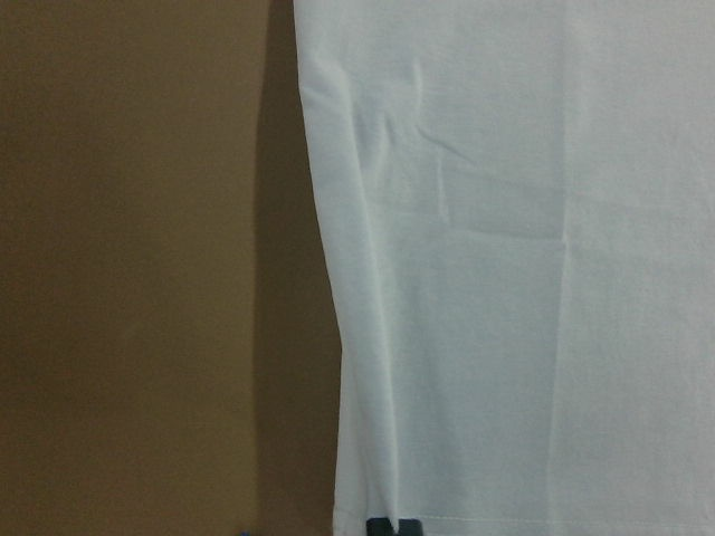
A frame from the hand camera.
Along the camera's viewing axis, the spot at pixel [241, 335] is 7.8 inches out.
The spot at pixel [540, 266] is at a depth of 9.2 inches.
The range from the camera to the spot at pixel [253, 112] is 8.3 inches.
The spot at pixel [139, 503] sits 7.2 inches from the camera.
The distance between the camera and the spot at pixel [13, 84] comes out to 7.5 inches.
